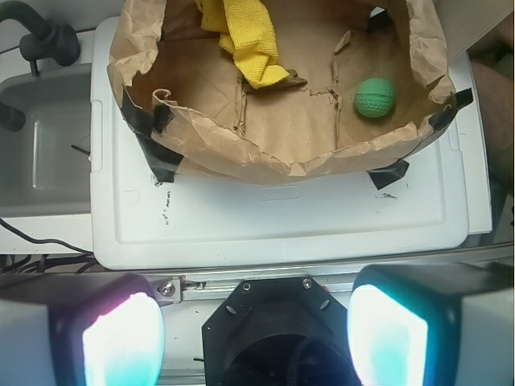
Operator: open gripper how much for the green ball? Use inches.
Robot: About 1.5 in.
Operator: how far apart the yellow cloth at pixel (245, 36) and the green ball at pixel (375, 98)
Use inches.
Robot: About 5.4 in.
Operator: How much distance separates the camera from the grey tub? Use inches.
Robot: About 12.3 in.
